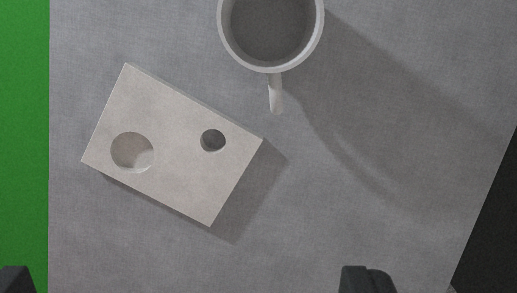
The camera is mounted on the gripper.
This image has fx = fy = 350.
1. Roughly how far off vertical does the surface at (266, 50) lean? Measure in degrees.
Around 90°
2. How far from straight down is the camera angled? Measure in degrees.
Around 18°
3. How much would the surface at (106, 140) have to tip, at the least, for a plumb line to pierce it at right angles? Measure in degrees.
Around 0°
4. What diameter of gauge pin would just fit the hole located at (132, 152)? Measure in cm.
Around 4.1 centimeters
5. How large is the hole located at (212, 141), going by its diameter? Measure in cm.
Around 2.4 centimeters
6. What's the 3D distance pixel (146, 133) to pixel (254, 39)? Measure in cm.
Around 13.0 centimeters
